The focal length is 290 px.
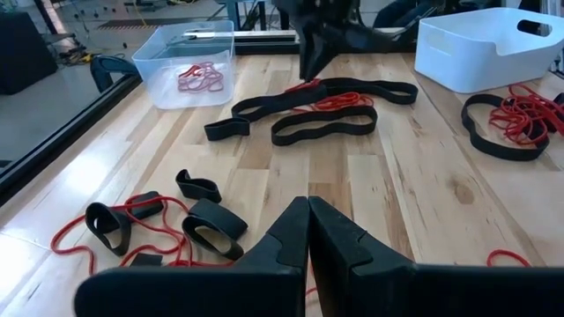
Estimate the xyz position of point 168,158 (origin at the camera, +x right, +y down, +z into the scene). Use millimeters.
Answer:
(-139, -2, 344)

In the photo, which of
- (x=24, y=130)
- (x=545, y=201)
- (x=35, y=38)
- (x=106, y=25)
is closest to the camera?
(x=545, y=201)

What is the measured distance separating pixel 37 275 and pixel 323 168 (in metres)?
0.275

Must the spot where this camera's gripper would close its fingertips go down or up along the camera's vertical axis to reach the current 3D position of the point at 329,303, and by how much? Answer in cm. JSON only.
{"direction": "down", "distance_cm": 1.9}

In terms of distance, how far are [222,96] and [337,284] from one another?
1.357ft

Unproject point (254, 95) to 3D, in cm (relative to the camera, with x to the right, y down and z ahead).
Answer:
(-4.8, -10.7, 46.6)

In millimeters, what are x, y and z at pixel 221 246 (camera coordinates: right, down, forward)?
(-53, 73, 243)

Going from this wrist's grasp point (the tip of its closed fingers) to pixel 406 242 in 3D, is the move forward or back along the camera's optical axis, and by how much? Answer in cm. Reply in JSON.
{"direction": "forward", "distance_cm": 13.0}

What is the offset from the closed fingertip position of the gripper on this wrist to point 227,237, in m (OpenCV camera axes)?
(-0.056, 0.044, 0.124)

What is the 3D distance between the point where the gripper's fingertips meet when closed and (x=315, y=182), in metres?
0.193

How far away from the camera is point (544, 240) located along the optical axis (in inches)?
9.22

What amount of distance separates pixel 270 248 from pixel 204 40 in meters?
0.620

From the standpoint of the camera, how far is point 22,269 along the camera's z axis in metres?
0.236

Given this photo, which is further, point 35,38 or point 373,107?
point 35,38

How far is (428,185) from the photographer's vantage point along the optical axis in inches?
11.39

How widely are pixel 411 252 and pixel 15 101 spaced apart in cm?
337.9

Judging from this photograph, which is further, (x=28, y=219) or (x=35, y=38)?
(x=35, y=38)

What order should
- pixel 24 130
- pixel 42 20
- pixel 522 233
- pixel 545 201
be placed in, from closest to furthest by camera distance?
pixel 522 233, pixel 545 201, pixel 24 130, pixel 42 20

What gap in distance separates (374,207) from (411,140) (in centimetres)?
12.9

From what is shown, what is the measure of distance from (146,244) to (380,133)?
0.291 meters

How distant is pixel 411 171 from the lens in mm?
307

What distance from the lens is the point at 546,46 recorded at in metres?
0.421

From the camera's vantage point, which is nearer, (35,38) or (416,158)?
(416,158)

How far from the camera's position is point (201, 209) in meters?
0.258

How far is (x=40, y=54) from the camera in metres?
2.796

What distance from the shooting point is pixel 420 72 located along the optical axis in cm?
49.9

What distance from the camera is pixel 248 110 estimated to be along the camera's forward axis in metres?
0.418
